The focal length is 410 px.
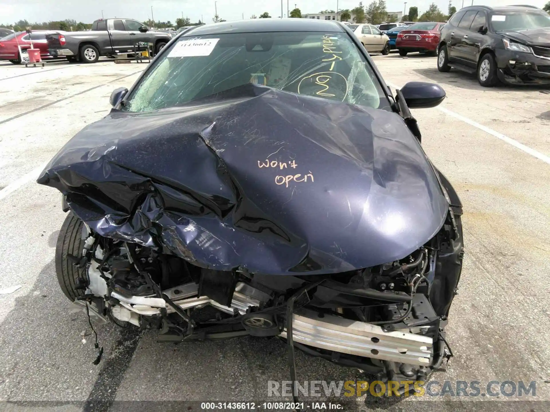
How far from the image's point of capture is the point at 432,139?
5.89 m

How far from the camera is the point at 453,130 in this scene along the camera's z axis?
6.34m

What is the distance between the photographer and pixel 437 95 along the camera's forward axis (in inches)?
115

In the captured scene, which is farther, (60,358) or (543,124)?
(543,124)

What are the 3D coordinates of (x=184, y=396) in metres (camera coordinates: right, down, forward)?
(-0.44, 0.93, 1.98)

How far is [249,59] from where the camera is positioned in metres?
2.87

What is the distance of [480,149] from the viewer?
5.45 metres

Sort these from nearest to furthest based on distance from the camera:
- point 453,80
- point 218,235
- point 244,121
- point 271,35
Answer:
point 218,235 < point 244,121 < point 271,35 < point 453,80

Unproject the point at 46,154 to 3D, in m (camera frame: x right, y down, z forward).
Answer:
(-3.07, -0.69, 5.45)

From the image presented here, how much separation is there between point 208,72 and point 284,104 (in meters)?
1.03

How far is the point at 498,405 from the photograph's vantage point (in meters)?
1.93

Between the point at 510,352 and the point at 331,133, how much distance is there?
1.57m

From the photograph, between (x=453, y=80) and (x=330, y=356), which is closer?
(x=330, y=356)

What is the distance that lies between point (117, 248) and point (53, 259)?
1.61 meters

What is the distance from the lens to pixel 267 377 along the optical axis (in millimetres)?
2082

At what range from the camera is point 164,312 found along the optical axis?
1.78m

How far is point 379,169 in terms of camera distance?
5.71 ft

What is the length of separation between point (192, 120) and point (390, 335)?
1.30m

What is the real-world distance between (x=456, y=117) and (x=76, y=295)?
266 inches

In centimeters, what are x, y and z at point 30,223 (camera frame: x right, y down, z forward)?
(-224, 16, 372)

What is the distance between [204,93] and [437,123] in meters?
5.22

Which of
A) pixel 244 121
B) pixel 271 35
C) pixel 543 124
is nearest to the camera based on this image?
pixel 244 121

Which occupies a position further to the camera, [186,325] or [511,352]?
[511,352]
